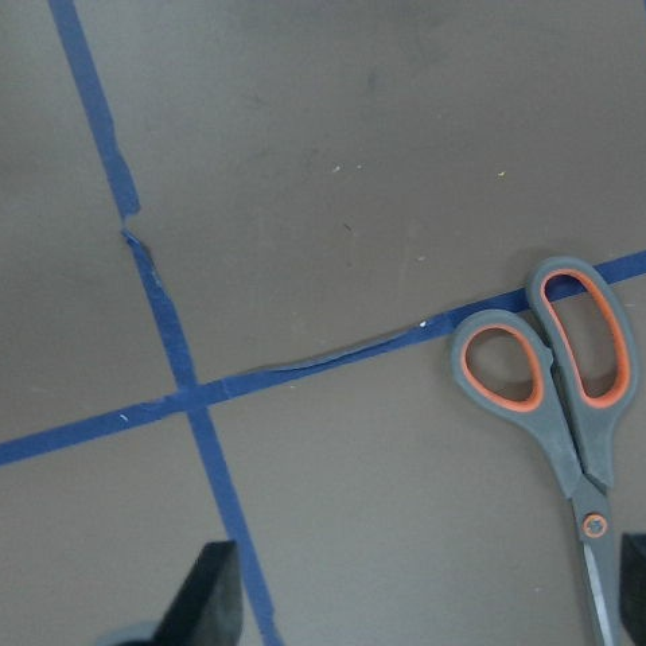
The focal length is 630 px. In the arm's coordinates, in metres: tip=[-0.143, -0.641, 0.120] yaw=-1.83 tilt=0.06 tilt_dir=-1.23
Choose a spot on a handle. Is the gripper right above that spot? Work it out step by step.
Handle: pixel (596, 416)
Going straight down, the gripper lands at: (396, 435)
Offset right in the image ~ 0.088 m
Offset up in the image ~ 0.009 m
Image right, in the arm's axes = (cos(yaw), sin(yaw)) = (cos(-1.83), sin(-1.83)) = (-0.256, -0.967)
Image up, in the arm's axes = (-sin(yaw), cos(yaw)) = (0.967, -0.256)
Move = offset right * image right + offset up * image up = 0.088 * (-0.256, -0.967) + 0.009 * (0.967, -0.256) = (-0.014, -0.087) m
Target = tip + move = (-0.143, -0.641) + (-0.014, -0.087) = (-0.157, -0.728) m
Distance to move = sqrt((-0.014)**2 + (-0.087)**2) = 0.088 m
Lined up (within 0.02 m)? 0.088 >= 0.02, so no
